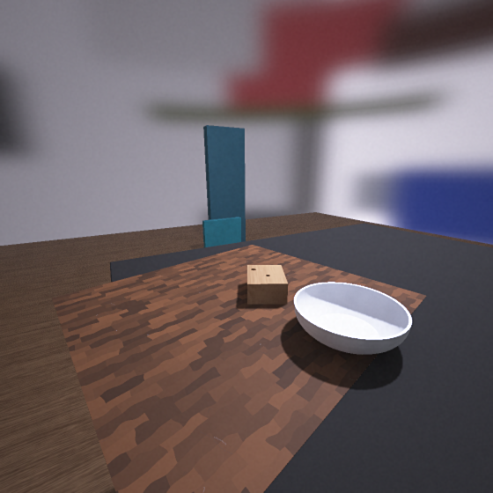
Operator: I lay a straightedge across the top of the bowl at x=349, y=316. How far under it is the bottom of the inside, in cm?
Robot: 3.3
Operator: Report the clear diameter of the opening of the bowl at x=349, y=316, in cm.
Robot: 11.8
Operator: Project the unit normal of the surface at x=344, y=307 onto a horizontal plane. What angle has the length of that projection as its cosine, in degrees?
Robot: 54
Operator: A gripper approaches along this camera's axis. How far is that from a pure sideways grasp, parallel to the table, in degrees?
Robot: 17
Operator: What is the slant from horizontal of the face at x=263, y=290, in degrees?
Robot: 90
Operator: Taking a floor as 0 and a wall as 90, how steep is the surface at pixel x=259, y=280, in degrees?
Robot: 2
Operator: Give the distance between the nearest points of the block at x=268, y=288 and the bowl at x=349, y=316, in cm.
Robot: 2.8
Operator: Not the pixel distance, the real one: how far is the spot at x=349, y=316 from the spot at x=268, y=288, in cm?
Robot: 11.1
